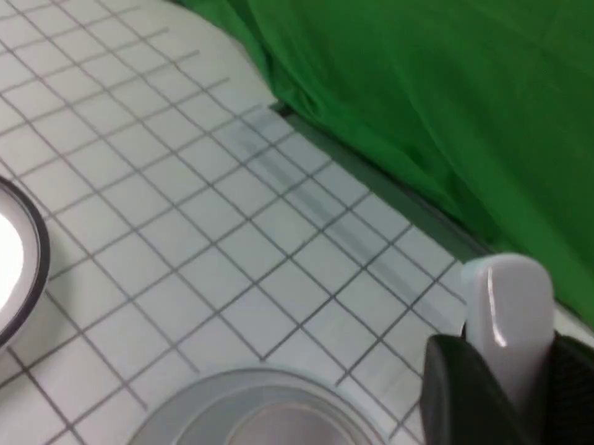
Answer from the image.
Q: I'm trying to tell which is farther from the camera, the spot at (5, 214) or the spot at (91, 404). Return JSON.
A: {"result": "spot at (5, 214)"}
Q: camera to the spot at (237, 338) longer than camera to the spot at (422, 53)? Return JSON.
A: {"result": false}
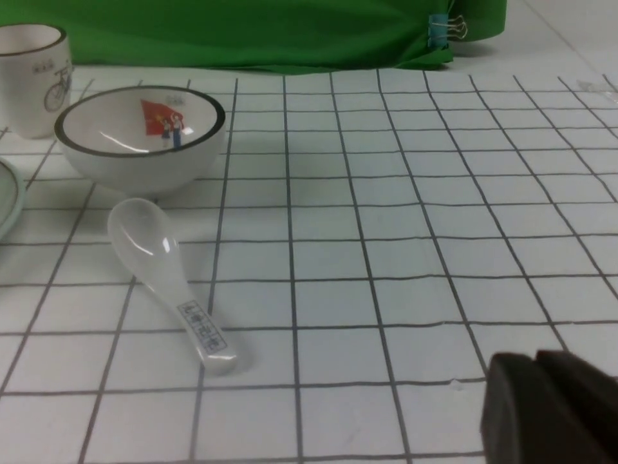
Q: I'm trying to tell which is farther from the camera, the spot at (170, 105) or the spot at (184, 34). Return JSON.
A: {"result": "spot at (184, 34)"}
Q: camera to the spot at (497, 274) longer than camera to the spot at (141, 356)? Return JSON.
A: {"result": true}
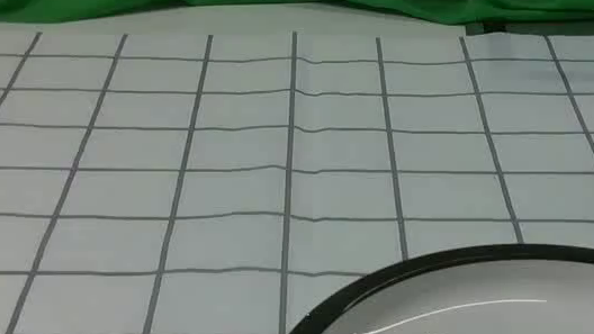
Q: I'm trying to tell which is farther from the camera, the spot at (6, 43) or the spot at (124, 244). Return JSON.
A: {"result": "spot at (6, 43)"}
Q: camera to the spot at (456, 46) longer than camera to the spot at (215, 162)? Return JSON.
A: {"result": true}
